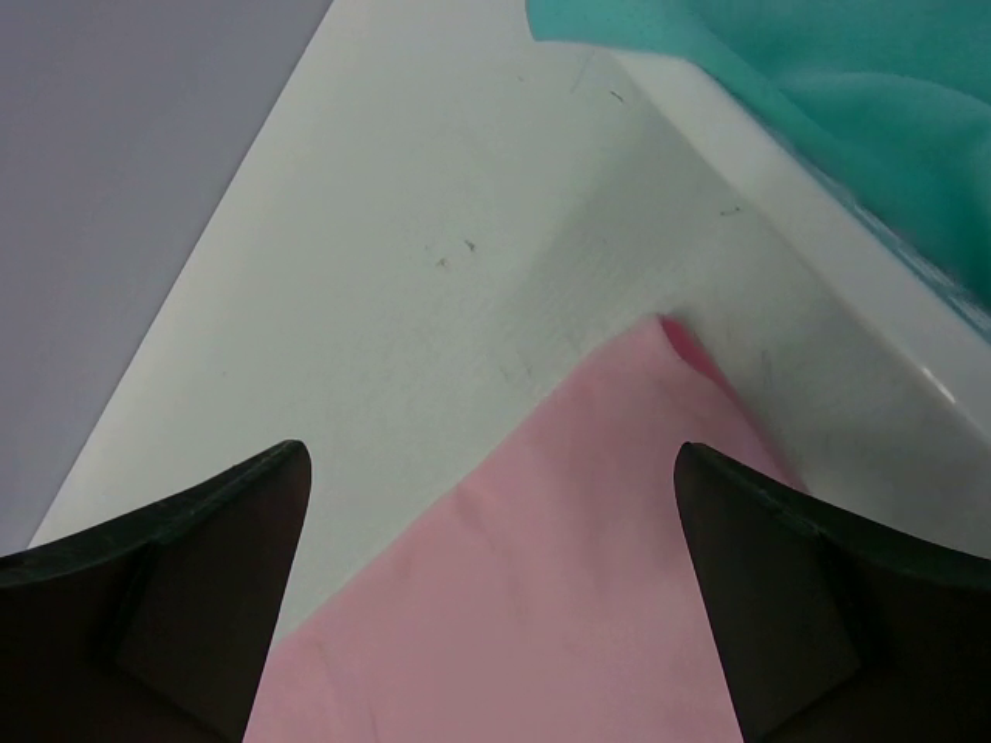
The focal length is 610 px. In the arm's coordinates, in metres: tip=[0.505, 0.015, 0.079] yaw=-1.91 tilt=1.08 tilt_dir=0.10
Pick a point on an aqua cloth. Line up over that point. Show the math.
Aqua cloth: pixel (914, 140)
Going straight down, the gripper lands at: (620, 434)
Offset right in the picture ~ 0.089 m
Offset up in the picture ~ 0.061 m
Picture right, in the arm's axes = (cos(yaw), sin(yaw)) = (cos(-1.91), sin(-1.91)) = (-0.333, -0.943)
Picture up, in the arm's axes = (-sin(yaw), cos(yaw)) = (0.943, -0.333)
Move = offset right * picture right + offset up * picture up = 0.089 * (-0.333, -0.943) + 0.061 * (0.943, -0.333) = (0.028, -0.104) m
New position = tip + move = (0.505, 0.015) + (0.028, -0.104) = (0.533, -0.089) m
Length of the move = sqrt(0.028**2 + (-0.104)**2) = 0.108 m
Already lined up (within 0.02 m)? 0.108 >= 0.02, so no
